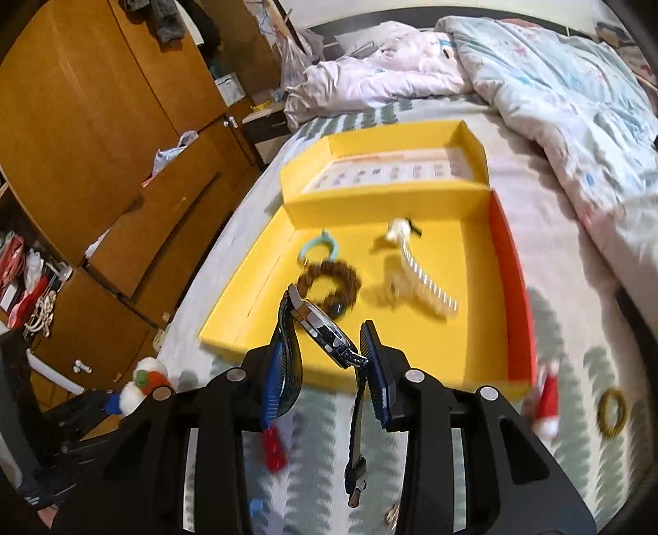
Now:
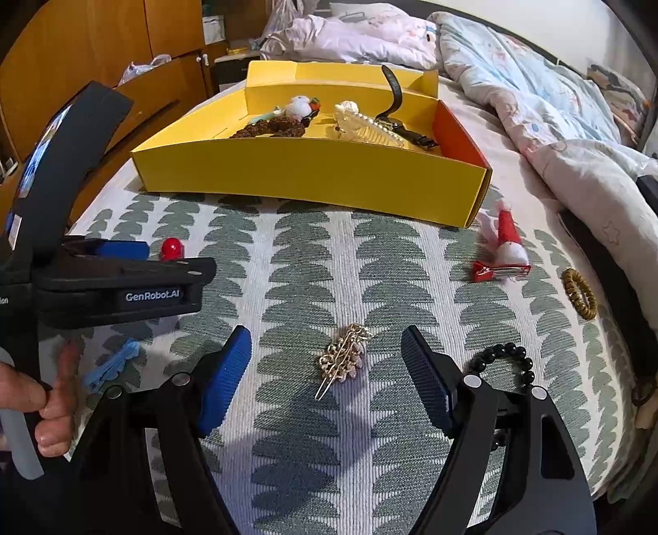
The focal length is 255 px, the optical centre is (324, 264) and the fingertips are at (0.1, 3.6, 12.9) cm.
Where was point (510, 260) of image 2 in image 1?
[539, 436]
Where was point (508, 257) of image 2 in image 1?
[542, 431]
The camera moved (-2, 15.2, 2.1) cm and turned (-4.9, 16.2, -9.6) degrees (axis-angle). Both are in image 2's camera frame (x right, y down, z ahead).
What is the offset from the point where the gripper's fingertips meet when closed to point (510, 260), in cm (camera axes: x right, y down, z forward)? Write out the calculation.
In image 1: (539, 436)
Lens distortion: too large to triangulate
Depth ~ 14.2 cm
Right of the camera ~ 12.9 cm
Down from the camera ~ -0.3 cm
Offset = (right, down, depth) - fingertips = (12.9, -0.3, 14.2) - (0.1, 3.6, 12.9) = (12.8, -3.9, 1.3) cm
Between the fingers? no
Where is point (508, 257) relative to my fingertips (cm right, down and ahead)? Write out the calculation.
In image 1: (542, 431)
Lens distortion: too large to triangulate
Depth ~ 14.3 cm
Right of the camera ~ 12.8 cm
Down from the camera ~ -0.5 cm
Offset = (right, down, depth) - fingertips = (12.8, -0.5, 14.3) - (0.1, 3.6, 12.9) = (12.7, -4.1, 1.4) cm
Between the fingers? no
